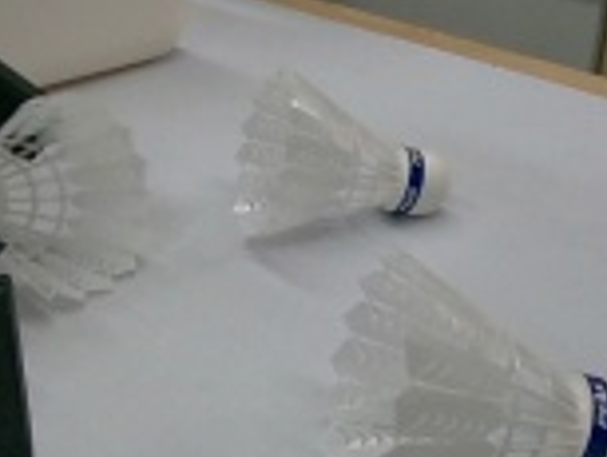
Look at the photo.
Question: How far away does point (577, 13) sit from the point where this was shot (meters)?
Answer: 1.524 meters

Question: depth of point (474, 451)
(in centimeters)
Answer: 18.8 centimeters

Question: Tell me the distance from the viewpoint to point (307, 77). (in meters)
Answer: 0.484 meters

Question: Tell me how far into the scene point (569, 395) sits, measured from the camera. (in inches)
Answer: 7.9 inches

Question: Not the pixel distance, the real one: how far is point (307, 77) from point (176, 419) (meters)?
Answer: 0.288 meters

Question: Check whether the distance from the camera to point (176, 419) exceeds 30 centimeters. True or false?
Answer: False

